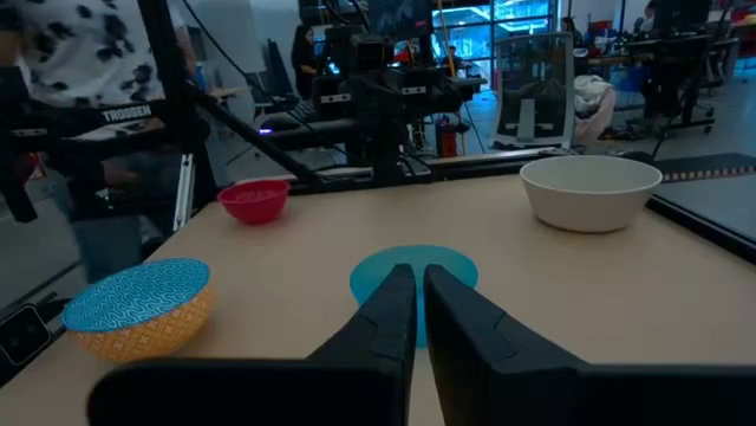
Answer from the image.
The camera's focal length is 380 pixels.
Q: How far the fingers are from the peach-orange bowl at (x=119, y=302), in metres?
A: 0.391m.
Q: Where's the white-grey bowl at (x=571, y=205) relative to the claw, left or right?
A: Right.
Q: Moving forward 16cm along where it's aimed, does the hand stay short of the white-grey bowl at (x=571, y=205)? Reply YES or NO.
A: YES.
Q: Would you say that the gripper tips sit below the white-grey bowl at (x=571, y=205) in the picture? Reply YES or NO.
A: YES.
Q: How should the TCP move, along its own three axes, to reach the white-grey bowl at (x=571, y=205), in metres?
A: Right by 0.222m; down by 0.097m; forward by 0.344m.
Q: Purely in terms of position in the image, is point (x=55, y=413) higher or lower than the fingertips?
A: Lower.
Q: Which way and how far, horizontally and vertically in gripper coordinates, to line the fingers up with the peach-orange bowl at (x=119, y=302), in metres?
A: Left by 0.273m; down by 0.161m.
